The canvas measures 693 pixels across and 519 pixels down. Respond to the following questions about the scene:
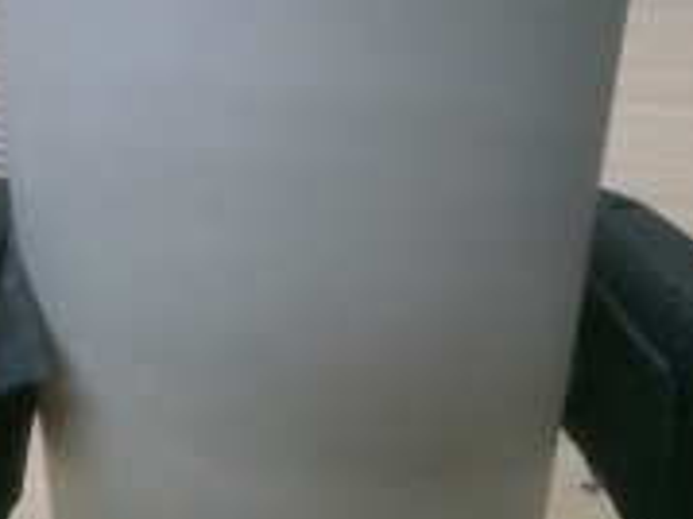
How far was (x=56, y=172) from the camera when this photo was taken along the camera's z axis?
6.3 cm

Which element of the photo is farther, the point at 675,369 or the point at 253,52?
the point at 675,369

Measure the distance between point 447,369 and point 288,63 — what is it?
1.06 inches

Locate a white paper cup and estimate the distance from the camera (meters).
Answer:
[300,63], 0.054 meters

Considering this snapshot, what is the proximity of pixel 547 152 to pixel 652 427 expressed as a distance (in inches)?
1.08

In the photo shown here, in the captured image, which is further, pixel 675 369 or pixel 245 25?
pixel 675 369

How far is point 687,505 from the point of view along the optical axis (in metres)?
0.076

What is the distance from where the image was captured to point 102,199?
0.200 ft

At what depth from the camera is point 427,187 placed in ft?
0.197

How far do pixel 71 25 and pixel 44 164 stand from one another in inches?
0.49

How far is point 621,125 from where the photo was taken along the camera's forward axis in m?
0.287

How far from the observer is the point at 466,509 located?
0.074 meters

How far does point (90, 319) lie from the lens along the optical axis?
66 mm

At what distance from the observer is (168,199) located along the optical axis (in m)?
0.059

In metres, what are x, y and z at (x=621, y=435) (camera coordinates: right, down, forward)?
(0.024, 0.016, 0.083)

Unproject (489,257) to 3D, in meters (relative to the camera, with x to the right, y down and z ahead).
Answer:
(0.010, 0.000, 0.065)

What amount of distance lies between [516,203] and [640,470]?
3.0 centimetres
